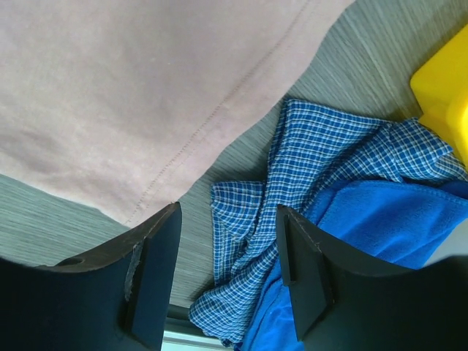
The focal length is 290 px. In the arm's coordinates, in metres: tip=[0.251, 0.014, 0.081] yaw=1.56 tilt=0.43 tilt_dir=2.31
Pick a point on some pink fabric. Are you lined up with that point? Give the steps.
Pink fabric: at (126, 95)
Where the gripper would land: (201, 150)
Gap right in the picture ~ -0.042 m
Gap up in the picture ~ 0.044 m
Picture right, in the arm's axes = (cos(yaw), sin(yaw)) = (cos(1.56), sin(1.56)) = (0.011, 1.000)
Picture up, in the arm's axes = (-sin(yaw), cos(yaw)) = (-1.000, 0.011)
Move = gap right * picture right + gap up * picture up = -0.042 * (0.011, 1.000) + 0.044 * (-1.000, 0.011) = (-0.044, -0.042) m
Goal = tip + move = (0.251, 0.014) + (-0.044, -0.042) = (0.207, -0.028) m
Distance to move = sqrt((-0.044)**2 + (-0.042)**2) = 0.061 m
Lined up (within 0.02 m)? 0.061 >= 0.02, so no
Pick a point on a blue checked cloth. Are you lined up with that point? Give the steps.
Blue checked cloth: at (324, 145)
Where the gripper would land: (201, 150)
Gap right in the picture ~ 0.095 m
Gap up in the picture ~ -0.006 m
Picture right, in the arm's axes = (cos(yaw), sin(yaw)) = (cos(1.56), sin(1.56)) = (0.011, 1.000)
Picture up, in the arm's axes = (-sin(yaw), cos(yaw)) = (-1.000, 0.011)
Move = gap right * picture right + gap up * picture up = 0.095 * (0.011, 1.000) + (-0.006) * (-1.000, 0.011) = (0.007, 0.095) m
Goal = tip + move = (0.251, 0.014) + (0.007, 0.095) = (0.258, 0.109) m
Distance to move = sqrt(0.007**2 + 0.095**2) = 0.095 m
Lined up (within 0.02 m)? 0.095 >= 0.02, so no
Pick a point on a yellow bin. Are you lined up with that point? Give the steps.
Yellow bin: at (439, 84)
Where the gripper would land: (201, 150)
Gap right in the picture ~ 0.168 m
Gap up in the picture ~ 0.042 m
Picture right, in the arm's axes = (cos(yaw), sin(yaw)) = (cos(1.56), sin(1.56)) = (0.011, 1.000)
Picture up, in the arm's axes = (-sin(yaw), cos(yaw)) = (-1.000, 0.011)
Move = gap right * picture right + gap up * picture up = 0.168 * (0.011, 1.000) + 0.042 * (-1.000, 0.011) = (-0.040, 0.168) m
Goal = tip + move = (0.251, 0.014) + (-0.040, 0.168) = (0.211, 0.182) m
Distance to move = sqrt((-0.040)**2 + 0.168**2) = 0.173 m
Lined up (within 0.02 m)? 0.173 >= 0.02, so no
